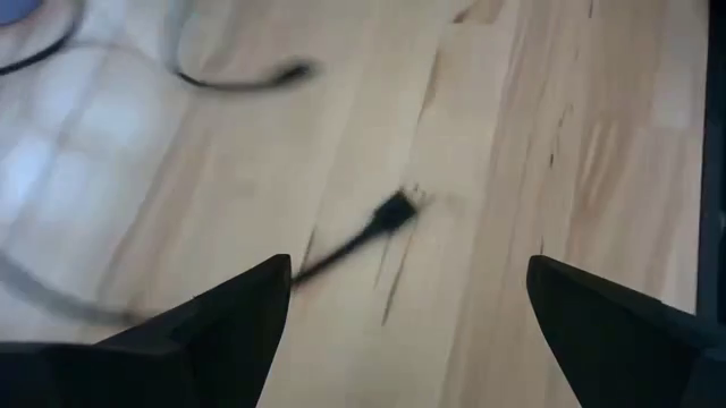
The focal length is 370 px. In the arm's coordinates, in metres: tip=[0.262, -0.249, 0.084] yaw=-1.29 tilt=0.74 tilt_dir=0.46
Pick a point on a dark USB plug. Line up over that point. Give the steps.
Dark USB plug: at (395, 212)
Where the gripper would land: (415, 309)
Error right in the picture ≈ -0.009 m
Error up in the picture ≈ 0.057 m
Picture right, in the arm's axes = (cos(yaw), sin(yaw)) = (cos(-1.29), sin(-1.29)) = (0.277, -0.961)
Picture up, in the arm's axes = (-sin(yaw), cos(yaw)) = (0.961, 0.277)
Move = error right × picture right + error up × picture up = -0.009 × (0.277, -0.961) + 0.057 × (0.961, 0.277) = (0.052, 0.024) m
Goal = tip + move = (0.262, -0.249) + (0.052, 0.024) = (0.314, -0.225) m
Distance to move = √(0.052² + 0.024²) = 0.057 m
Lined up before moving (within 0.02 m)? 0.057 ≥ 0.02, so no
